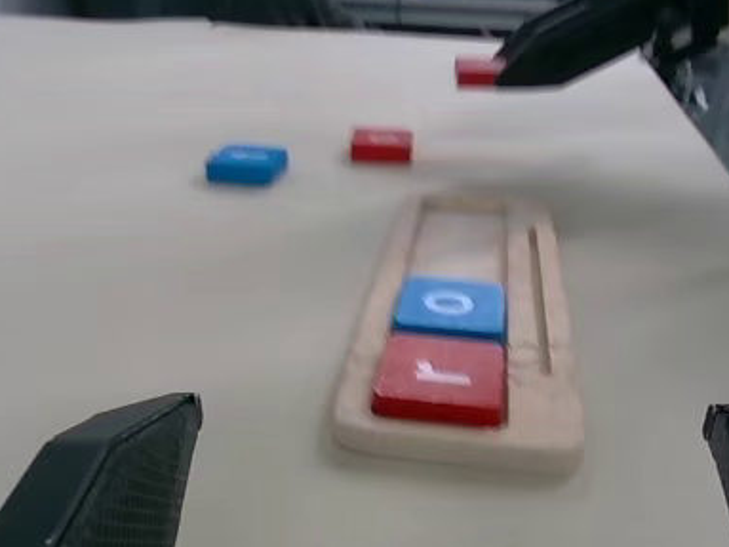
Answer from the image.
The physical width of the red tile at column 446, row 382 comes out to 0.030 meters.
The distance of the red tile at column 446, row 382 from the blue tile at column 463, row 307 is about 0.037 meters.
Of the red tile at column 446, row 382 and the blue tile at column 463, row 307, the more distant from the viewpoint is the blue tile.
